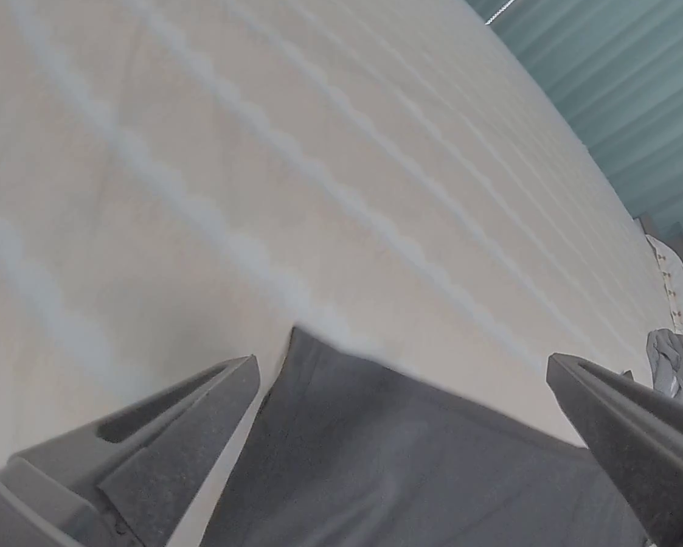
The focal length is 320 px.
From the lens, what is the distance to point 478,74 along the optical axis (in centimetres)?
46.9

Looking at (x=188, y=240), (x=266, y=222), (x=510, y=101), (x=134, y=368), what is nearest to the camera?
(x=134, y=368)

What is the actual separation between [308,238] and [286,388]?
0.273 feet

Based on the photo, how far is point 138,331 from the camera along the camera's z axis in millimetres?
129

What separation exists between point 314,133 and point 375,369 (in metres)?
0.163

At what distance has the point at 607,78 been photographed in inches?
34.12

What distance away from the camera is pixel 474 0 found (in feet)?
3.065

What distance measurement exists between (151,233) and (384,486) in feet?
0.560

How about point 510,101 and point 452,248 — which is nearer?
point 452,248

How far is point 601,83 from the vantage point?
894mm

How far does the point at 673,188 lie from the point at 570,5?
110.3cm

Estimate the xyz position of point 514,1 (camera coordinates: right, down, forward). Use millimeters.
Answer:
(675, -1101, 851)

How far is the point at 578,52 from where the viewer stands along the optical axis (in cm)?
85.8

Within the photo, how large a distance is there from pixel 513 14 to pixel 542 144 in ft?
3.025

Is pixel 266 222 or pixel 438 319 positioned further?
pixel 438 319

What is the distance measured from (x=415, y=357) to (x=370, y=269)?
0.063 meters

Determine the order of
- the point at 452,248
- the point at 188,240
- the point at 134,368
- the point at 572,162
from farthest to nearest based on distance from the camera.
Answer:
1. the point at 572,162
2. the point at 452,248
3. the point at 188,240
4. the point at 134,368

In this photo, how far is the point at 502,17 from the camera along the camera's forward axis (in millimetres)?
923

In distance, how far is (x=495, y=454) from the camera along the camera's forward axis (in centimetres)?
19.8

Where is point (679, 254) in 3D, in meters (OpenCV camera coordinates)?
(1.762, -0.003, 1.084)

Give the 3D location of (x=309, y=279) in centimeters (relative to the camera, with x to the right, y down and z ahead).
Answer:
(-1.8, 0.4, 17.9)

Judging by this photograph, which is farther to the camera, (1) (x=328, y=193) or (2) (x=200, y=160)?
(1) (x=328, y=193)

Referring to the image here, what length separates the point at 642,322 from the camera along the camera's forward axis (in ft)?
1.692
